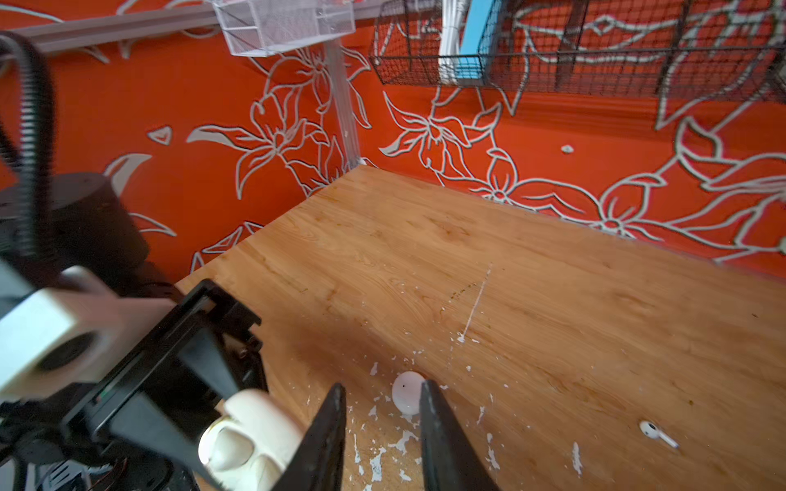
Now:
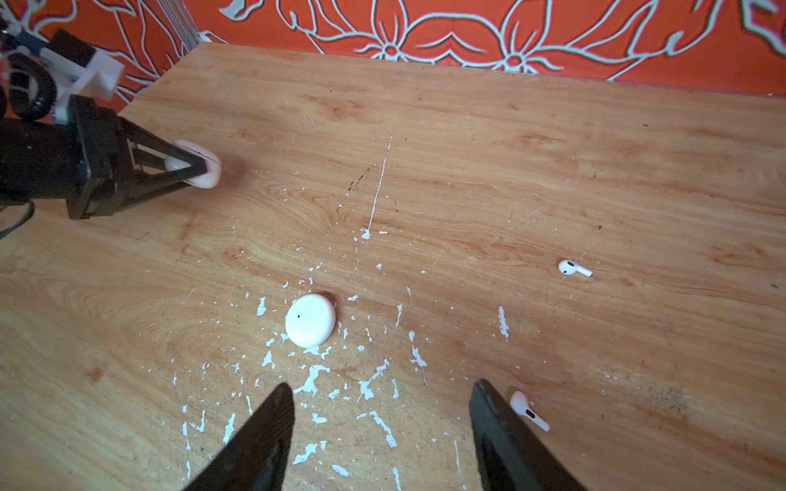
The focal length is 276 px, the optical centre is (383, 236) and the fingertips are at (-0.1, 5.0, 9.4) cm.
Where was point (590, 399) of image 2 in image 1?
out of view
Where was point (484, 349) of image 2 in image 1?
[555, 475]
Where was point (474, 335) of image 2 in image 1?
[547, 459]
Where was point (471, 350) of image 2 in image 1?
[542, 471]
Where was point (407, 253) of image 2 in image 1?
[494, 365]
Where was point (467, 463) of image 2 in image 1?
out of view
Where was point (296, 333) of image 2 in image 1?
[398, 399]
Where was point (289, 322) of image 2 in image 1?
[394, 388]
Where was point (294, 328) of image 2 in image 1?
[397, 394]
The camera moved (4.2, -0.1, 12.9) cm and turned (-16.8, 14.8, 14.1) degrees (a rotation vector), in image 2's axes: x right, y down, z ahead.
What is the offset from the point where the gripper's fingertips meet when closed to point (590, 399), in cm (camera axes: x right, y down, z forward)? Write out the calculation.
Match in image 1: out of view, so can't triangulate
Estimated depth ~ 23.4 cm
Right of the camera ~ 17.6 cm
Down from the camera ~ 13.0 cm
From the fingertips = (right, down, depth) - fingertips = (17.6, 13.0, 23.4) - (-0.1, 5.0, 9.4) = (17.7, 8.0, 14.0) cm
Would closing now pinch that exact spot? no
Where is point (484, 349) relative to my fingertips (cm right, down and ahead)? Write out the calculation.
Match in image 1: (555, 475)
Lens distortion: small, but non-square pixels can throw off triangulation
Estimated depth ~ 26.1 cm
Right of the camera ~ 9.6 cm
Down from the camera ~ 10.0 cm
From the fingertips = (right, down, depth) - fingertips = (9.6, 10.0, 26.1) - (-0.1, 5.0, 9.4) = (9.7, 5.0, 16.7) cm
Would closing now pinch that exact spot? no
